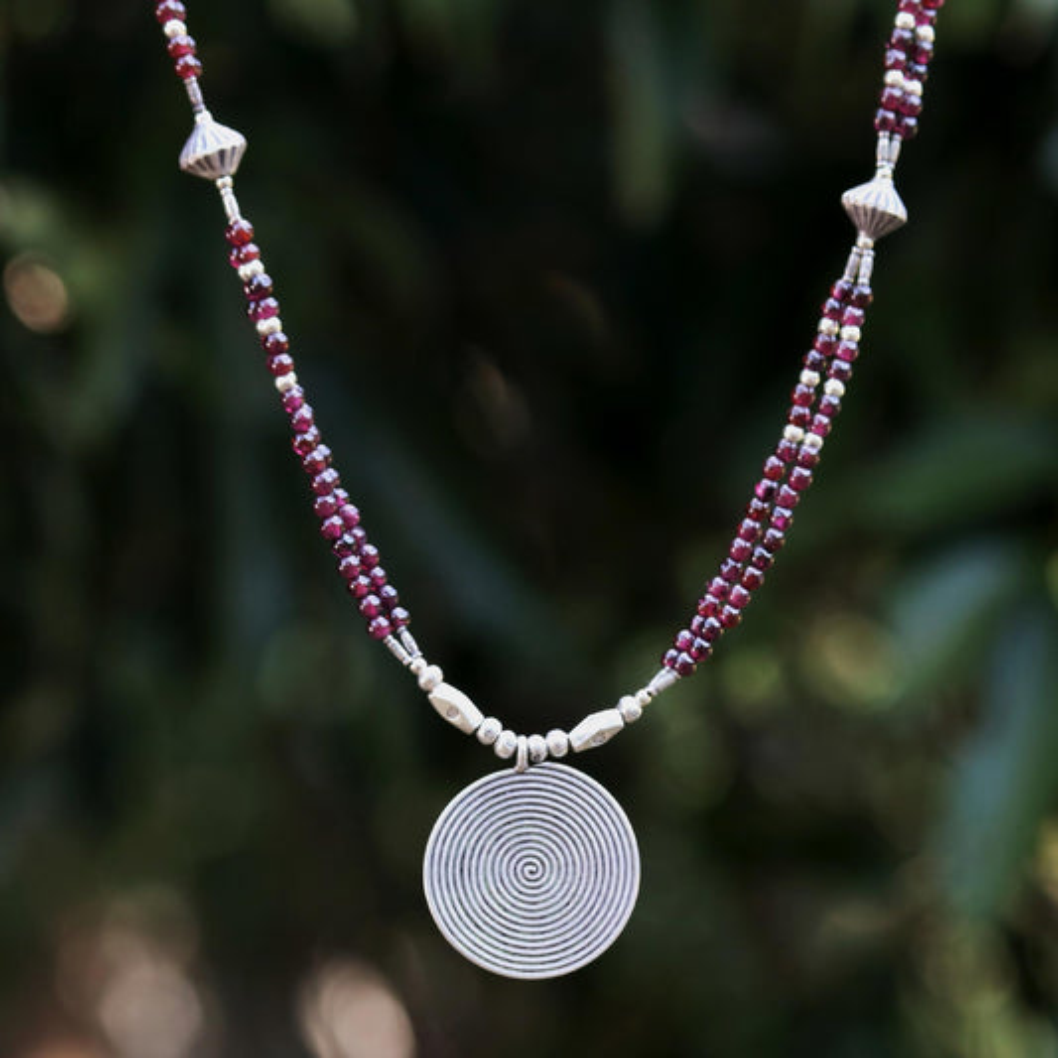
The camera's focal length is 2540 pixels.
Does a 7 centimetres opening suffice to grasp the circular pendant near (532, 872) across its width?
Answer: Yes
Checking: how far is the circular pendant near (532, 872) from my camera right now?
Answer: It's 35.1 centimetres away.
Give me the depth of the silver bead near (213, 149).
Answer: Somewhere near 35.4 centimetres.
